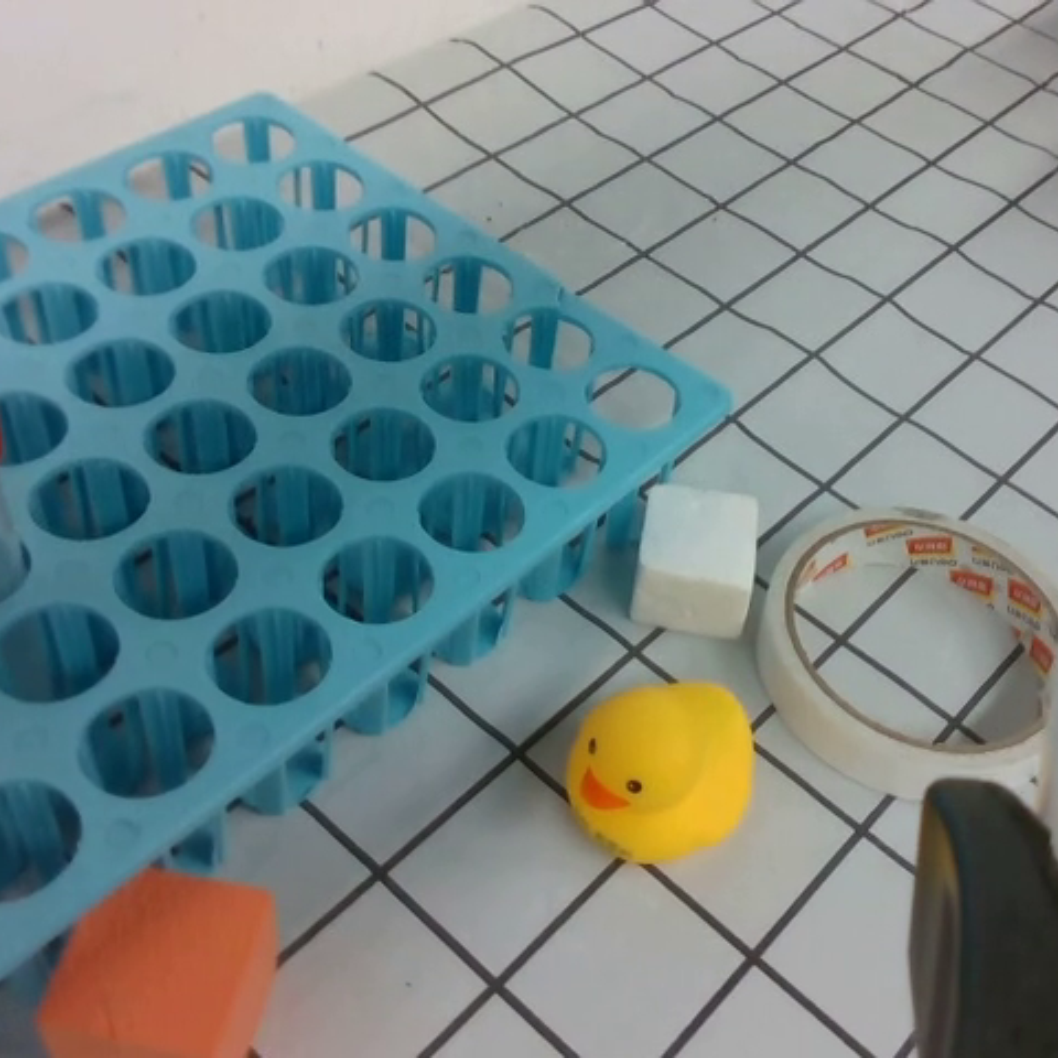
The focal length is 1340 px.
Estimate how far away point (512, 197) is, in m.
0.52
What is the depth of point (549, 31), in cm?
61.6
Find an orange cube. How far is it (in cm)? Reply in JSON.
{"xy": [164, 975], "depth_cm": 26.3}
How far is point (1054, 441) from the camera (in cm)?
45.8
